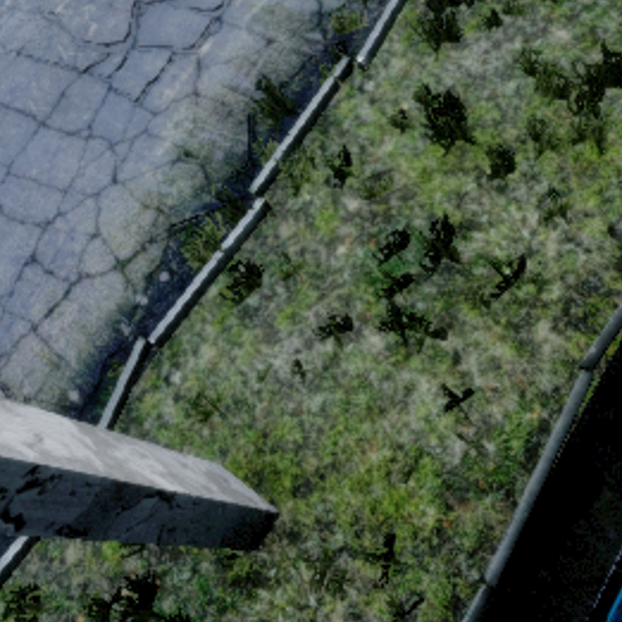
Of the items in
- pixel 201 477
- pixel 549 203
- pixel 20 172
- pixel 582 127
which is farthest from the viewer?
pixel 20 172

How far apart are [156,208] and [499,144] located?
3065 millimetres

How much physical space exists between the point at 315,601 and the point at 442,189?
3.13 metres

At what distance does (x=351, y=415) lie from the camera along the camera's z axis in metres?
5.83

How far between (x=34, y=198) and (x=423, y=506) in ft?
15.0

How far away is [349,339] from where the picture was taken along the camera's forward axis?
5.99 metres

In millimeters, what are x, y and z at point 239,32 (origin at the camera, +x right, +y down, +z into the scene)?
(-708, -2767, 7173)

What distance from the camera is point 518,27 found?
633 centimetres

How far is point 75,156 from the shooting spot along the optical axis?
7.30 m

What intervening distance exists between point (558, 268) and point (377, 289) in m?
1.34

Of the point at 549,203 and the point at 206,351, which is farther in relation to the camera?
the point at 206,351

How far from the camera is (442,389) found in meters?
5.70

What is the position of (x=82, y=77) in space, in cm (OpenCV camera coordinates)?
(-240, -245, 759)

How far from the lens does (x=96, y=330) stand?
6656 millimetres

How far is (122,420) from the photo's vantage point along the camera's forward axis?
20.8ft

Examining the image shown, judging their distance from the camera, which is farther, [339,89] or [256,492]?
[339,89]

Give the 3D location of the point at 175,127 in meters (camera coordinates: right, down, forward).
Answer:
(-1.30, -1.77, 7.06)

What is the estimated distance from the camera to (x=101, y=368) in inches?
257

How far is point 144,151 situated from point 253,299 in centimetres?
196

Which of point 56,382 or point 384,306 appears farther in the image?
point 56,382

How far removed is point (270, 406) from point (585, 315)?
2.39 metres

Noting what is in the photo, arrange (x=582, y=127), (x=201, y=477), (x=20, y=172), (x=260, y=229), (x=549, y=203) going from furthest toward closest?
(x=20, y=172)
(x=260, y=229)
(x=582, y=127)
(x=549, y=203)
(x=201, y=477)

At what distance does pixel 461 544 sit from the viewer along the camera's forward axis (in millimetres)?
5397
